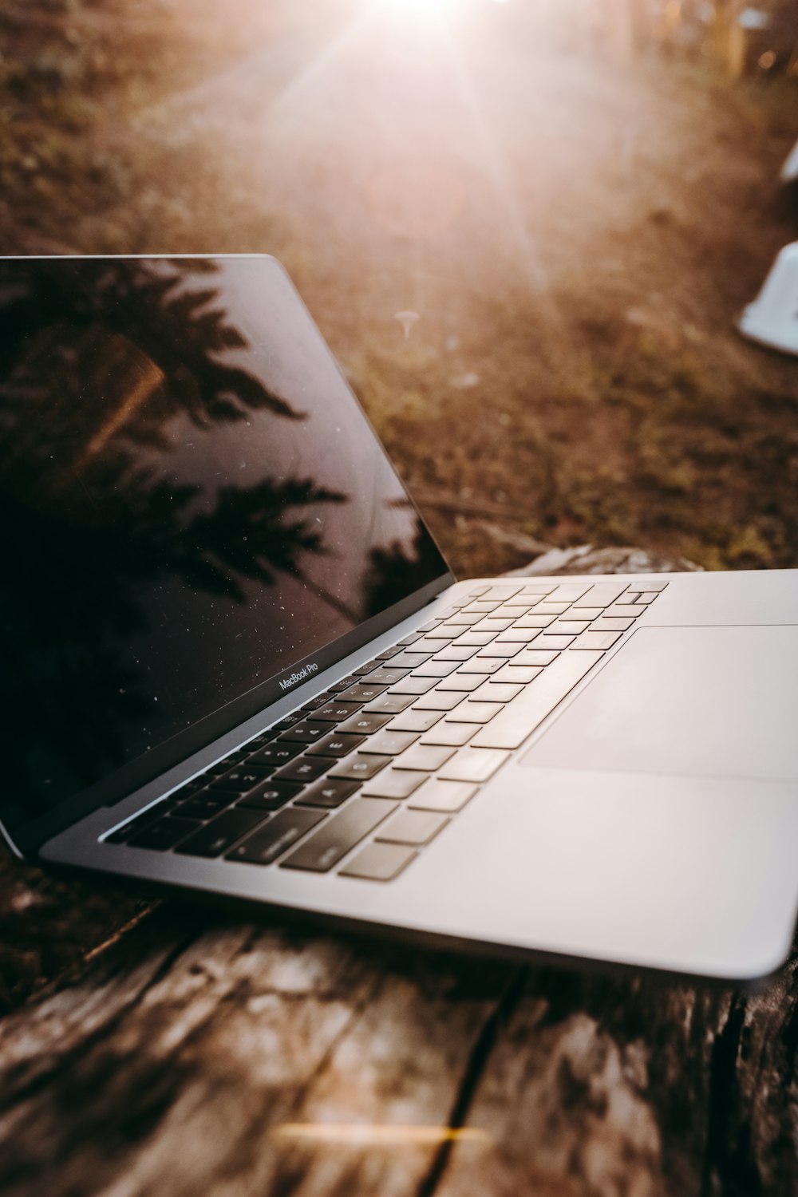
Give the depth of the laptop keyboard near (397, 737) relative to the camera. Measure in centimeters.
31.8 centimeters
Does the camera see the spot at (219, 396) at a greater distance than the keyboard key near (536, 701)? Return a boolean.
True
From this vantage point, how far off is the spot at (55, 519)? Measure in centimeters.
32.0 centimeters
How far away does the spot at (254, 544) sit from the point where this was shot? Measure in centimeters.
38.2 centimeters
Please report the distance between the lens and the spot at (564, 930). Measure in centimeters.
21.0 centimeters
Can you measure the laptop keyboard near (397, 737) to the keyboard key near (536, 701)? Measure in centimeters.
6.1 centimeters
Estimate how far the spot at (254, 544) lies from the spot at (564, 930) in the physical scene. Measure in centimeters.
23.5 centimeters
